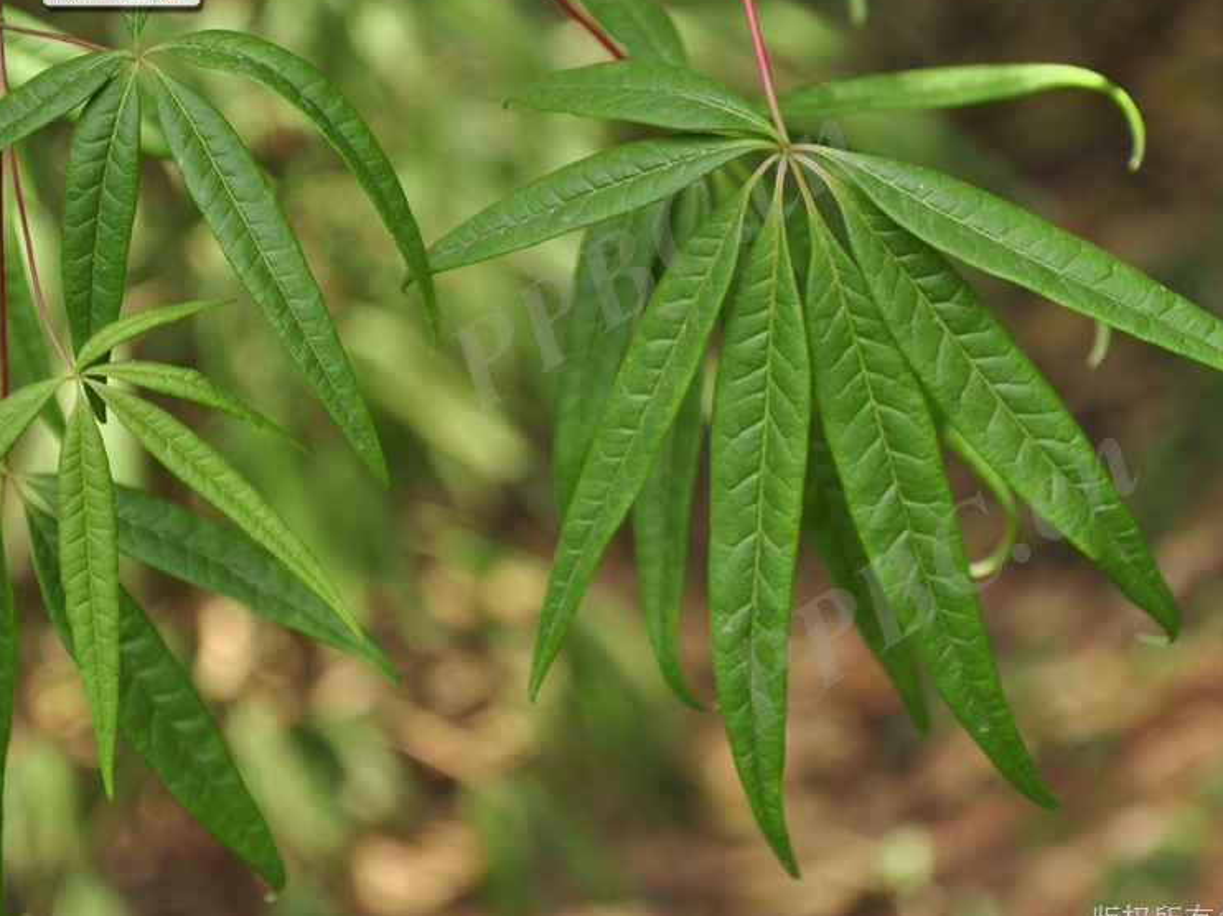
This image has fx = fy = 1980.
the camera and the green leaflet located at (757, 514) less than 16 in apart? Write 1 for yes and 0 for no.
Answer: 1
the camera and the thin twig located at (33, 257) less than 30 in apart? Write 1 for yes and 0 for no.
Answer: 1
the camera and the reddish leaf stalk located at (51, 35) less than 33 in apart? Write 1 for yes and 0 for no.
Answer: 1
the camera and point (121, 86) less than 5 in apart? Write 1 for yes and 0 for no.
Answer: 0
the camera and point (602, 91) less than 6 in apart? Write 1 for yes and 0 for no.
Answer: 0
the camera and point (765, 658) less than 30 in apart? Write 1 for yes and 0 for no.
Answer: 1
